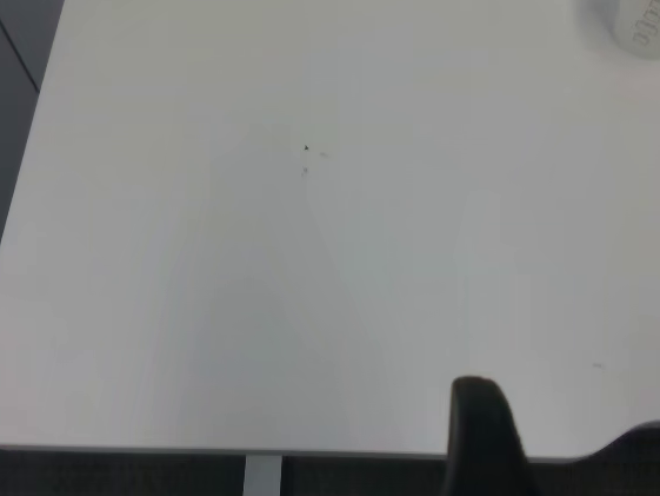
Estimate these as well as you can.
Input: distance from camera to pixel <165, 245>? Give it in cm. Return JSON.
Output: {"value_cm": 52.1}
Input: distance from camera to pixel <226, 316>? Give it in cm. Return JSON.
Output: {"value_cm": 49.5}
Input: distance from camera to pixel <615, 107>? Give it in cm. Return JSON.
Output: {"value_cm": 56.9}
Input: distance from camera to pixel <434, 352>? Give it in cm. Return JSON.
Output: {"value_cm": 48.1}
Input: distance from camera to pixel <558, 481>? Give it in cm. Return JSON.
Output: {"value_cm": 129.7}
